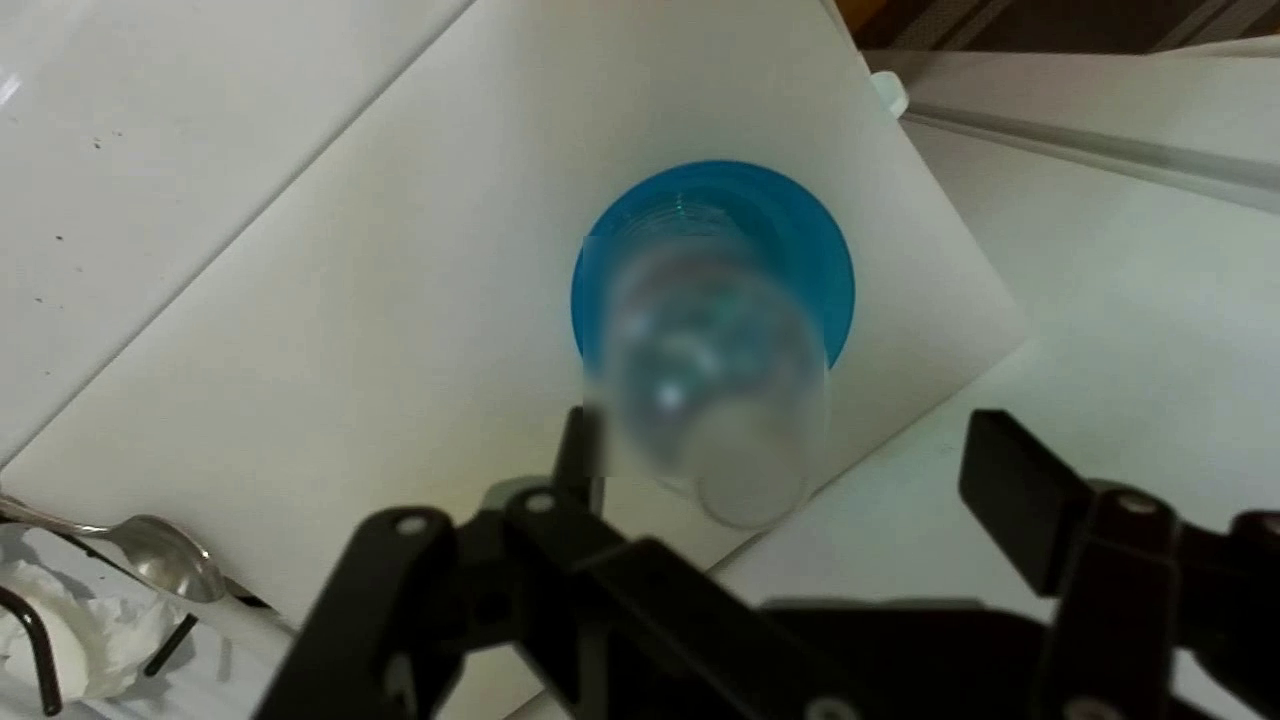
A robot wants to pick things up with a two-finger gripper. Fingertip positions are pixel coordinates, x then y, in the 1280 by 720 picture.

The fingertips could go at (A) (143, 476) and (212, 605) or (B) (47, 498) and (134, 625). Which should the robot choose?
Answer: A

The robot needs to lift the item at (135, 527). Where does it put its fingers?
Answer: [[114, 499], [253, 582]]

